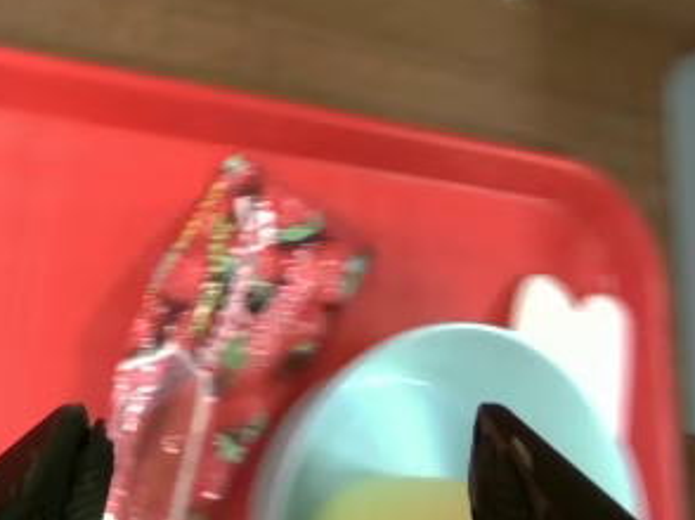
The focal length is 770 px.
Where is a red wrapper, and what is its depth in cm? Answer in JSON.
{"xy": [258, 273], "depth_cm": 24.1}
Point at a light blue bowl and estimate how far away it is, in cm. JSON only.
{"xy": [379, 426], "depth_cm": 23.3}
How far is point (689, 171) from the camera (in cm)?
33.0
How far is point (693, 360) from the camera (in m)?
0.311
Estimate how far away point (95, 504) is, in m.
0.091
